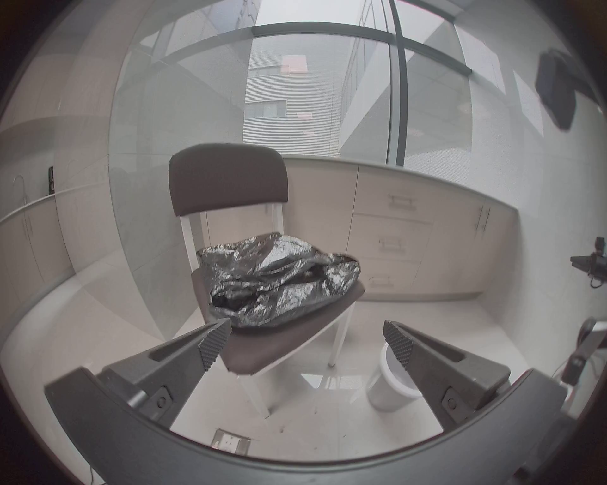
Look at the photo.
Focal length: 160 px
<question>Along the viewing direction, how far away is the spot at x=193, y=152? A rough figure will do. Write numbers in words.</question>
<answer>Thirty-five centimetres.</answer>
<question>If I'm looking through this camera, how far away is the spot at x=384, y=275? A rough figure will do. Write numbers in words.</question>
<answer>Eighty-five centimetres.</answer>
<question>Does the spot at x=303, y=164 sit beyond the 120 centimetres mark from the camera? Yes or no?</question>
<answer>No.</answer>
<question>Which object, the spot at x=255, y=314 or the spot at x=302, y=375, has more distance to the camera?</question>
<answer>The spot at x=302, y=375.</answer>
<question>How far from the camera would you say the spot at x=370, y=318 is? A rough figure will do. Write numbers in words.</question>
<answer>Eighty-six centimetres.</answer>
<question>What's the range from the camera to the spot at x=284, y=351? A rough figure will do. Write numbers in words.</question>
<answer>Twenty-five centimetres.</answer>
